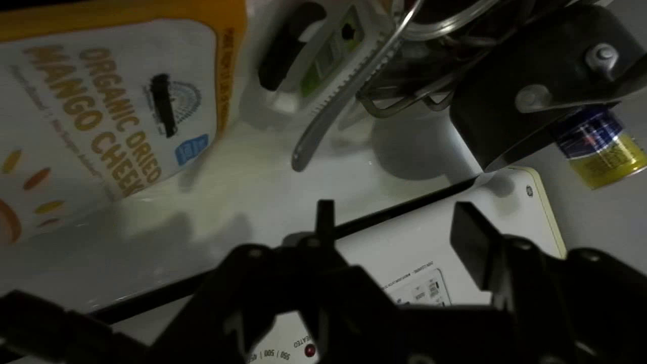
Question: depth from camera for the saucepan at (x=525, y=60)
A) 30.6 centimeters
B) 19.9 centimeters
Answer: A)

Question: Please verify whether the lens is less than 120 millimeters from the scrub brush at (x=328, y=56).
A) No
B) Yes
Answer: A)

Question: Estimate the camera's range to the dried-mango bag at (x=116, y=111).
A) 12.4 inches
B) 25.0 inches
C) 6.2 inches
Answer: C)

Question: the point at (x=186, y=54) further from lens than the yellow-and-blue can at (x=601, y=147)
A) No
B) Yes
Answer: A)

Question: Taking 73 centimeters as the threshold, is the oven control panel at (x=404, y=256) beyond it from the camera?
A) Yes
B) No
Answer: B)

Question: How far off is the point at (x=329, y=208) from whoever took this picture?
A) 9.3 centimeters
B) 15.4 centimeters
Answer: B)

